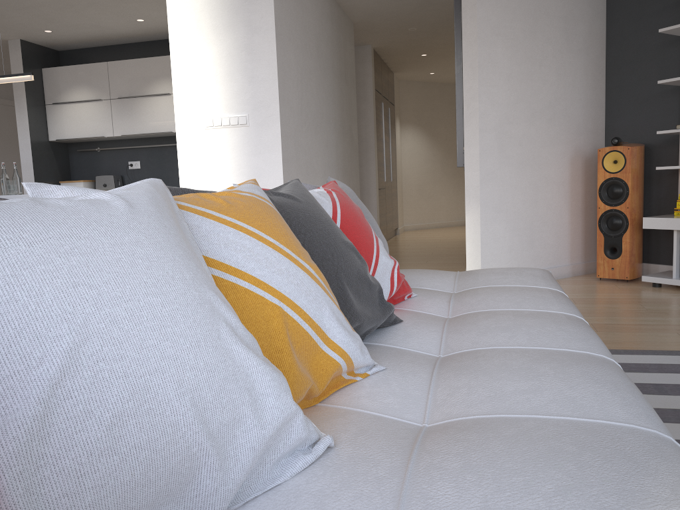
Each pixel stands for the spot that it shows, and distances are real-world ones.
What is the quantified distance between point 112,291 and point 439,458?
49 cm

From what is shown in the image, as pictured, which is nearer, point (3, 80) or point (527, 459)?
point (527, 459)

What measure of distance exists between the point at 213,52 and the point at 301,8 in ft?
2.85

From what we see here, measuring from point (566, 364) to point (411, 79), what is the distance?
9.06 metres

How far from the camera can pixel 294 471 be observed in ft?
2.55

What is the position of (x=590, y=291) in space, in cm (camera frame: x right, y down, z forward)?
(176, 26, 413)

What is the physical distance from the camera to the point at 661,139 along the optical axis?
4487 mm

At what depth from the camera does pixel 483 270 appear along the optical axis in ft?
8.08

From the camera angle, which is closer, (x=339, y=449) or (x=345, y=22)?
(x=339, y=449)

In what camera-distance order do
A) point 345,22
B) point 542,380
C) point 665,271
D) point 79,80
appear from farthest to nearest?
point 79,80, point 345,22, point 665,271, point 542,380

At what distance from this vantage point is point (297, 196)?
149 cm

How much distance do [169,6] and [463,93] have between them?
2123mm

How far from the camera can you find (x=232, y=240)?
0.99 metres

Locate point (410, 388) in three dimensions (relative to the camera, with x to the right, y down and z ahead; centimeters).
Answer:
(14, 26, 114)

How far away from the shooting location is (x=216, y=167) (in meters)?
3.98

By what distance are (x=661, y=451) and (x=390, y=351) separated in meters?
0.63

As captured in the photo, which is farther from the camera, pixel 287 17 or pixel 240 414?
pixel 287 17

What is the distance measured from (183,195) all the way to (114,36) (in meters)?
6.06

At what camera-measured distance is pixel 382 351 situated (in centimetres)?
136

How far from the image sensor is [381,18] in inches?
238

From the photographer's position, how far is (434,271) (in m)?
2.53

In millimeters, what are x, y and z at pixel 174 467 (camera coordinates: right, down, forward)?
(-175, 224, 621)

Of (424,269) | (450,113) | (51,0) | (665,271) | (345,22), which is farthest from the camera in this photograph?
(450,113)
